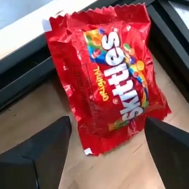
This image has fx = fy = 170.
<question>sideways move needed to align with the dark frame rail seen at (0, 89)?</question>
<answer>Left 2.3 inches.</answer>
